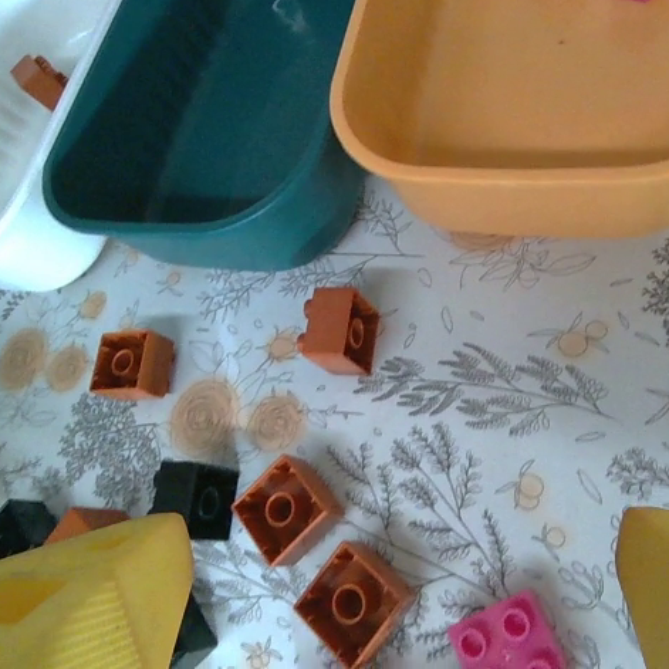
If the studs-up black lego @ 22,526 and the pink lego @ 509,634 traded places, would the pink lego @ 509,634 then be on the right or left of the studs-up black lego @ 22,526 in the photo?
left

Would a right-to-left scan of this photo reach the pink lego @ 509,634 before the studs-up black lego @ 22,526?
yes

